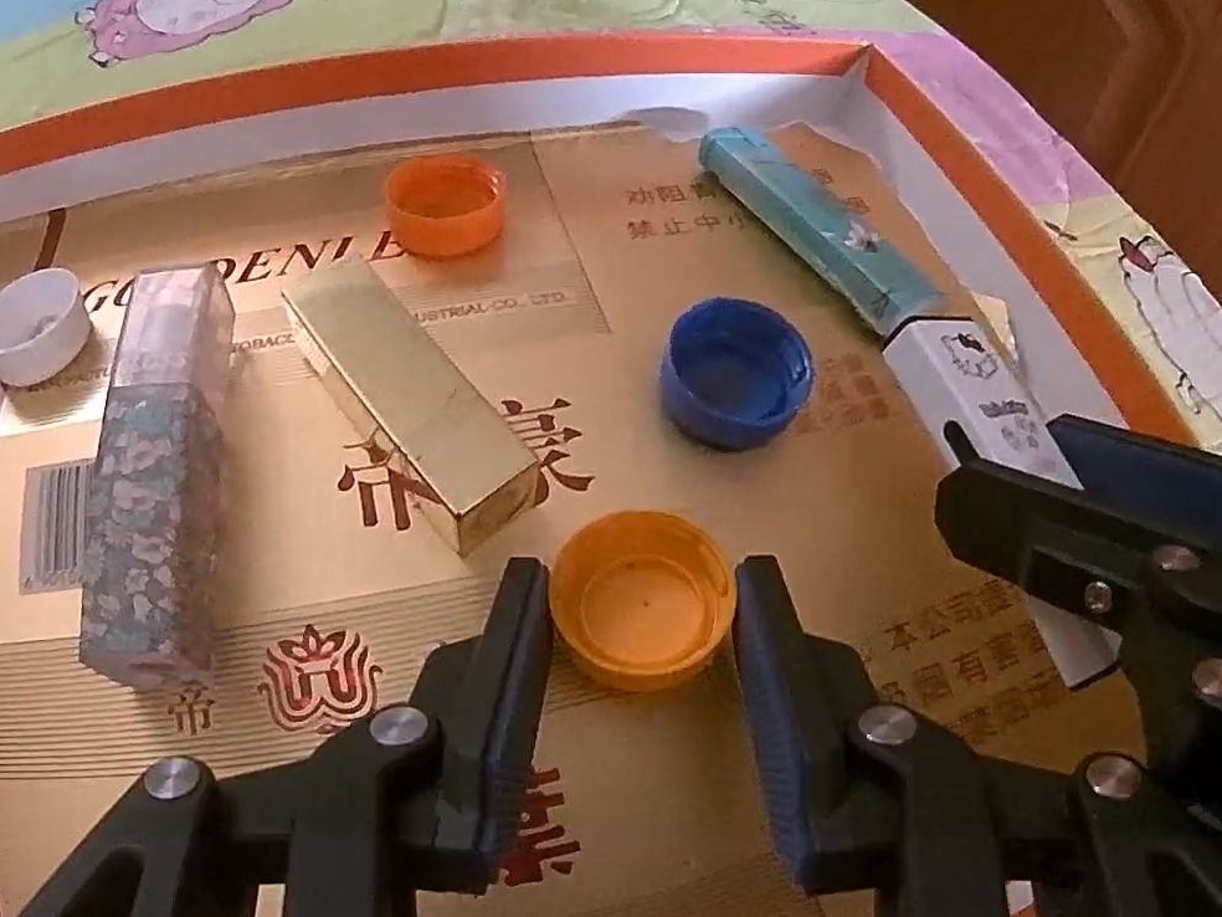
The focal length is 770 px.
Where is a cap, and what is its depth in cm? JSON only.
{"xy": [645, 598], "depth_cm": 12.4}
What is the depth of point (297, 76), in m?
0.176
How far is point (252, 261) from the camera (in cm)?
17.0
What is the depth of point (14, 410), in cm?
12.9
